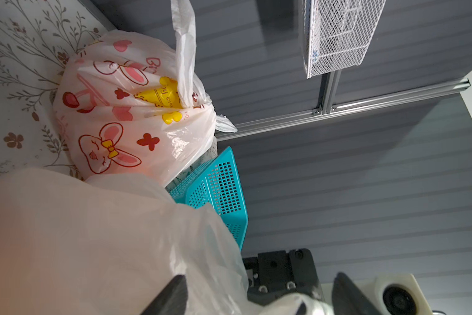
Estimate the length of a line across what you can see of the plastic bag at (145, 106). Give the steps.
Real size ≈ 22.4 cm
Endpoints: (103, 35), (183, 169)
Apparent size = √((183 − 103)² + (169 − 35)²) = 156 px
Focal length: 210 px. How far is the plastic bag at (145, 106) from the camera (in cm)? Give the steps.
Distance = focal length × real size / apparent size = 210 × 22.4 / 156 = 30.2 cm
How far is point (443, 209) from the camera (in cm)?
67.8
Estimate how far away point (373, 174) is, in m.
0.75
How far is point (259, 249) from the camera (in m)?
0.76
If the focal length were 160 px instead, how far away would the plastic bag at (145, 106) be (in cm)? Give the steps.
Distance = focal length × real size / apparent size = 160 × 22.4 / 156 = 23.0 cm
